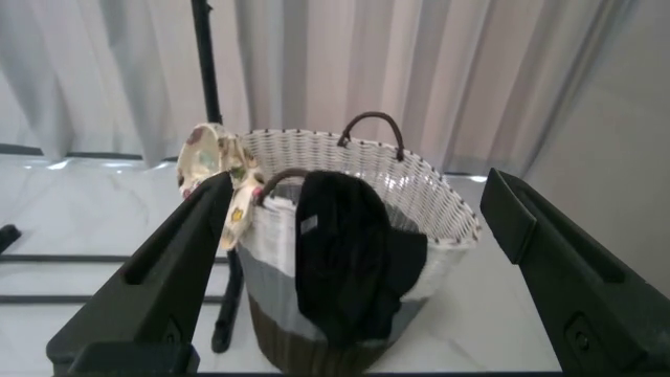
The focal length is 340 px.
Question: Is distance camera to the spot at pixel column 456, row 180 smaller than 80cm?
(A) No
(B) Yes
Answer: (A) No

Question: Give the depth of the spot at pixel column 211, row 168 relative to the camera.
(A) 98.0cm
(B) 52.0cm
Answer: (B) 52.0cm

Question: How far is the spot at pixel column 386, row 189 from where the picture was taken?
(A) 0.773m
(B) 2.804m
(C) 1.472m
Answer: (A) 0.773m

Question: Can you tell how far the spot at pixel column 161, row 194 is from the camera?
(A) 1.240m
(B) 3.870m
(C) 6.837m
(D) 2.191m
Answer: (A) 1.240m

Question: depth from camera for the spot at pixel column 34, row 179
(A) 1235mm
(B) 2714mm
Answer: (A) 1235mm

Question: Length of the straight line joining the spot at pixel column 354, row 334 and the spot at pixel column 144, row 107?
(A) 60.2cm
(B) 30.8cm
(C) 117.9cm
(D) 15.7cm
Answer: (C) 117.9cm

